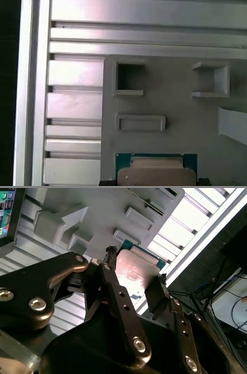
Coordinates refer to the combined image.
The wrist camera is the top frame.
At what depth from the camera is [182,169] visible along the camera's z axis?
0.15m

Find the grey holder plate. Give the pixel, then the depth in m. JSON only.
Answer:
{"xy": [197, 135], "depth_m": 0.339}

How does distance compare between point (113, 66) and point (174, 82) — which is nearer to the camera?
point (113, 66)

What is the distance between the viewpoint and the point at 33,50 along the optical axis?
1.153ft

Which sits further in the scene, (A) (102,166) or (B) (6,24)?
(B) (6,24)

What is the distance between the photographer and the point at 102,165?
1.118 ft

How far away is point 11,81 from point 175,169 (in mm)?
1167

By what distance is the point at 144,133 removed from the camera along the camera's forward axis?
13.35 inches

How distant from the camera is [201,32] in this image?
0.34 metres

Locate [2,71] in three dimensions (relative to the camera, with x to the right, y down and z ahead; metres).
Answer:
(-0.510, -0.093, 1.206)

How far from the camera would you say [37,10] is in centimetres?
35.2

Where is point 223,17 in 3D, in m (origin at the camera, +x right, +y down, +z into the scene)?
(0.127, -0.095, 0.343)

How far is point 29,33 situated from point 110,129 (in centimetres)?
15.4

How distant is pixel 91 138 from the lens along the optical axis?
0.35m

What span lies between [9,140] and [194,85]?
1046mm

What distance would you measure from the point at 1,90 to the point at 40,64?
94.8 centimetres

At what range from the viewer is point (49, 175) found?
0.35 metres

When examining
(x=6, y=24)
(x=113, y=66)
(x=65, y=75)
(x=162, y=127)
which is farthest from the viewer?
(x=6, y=24)
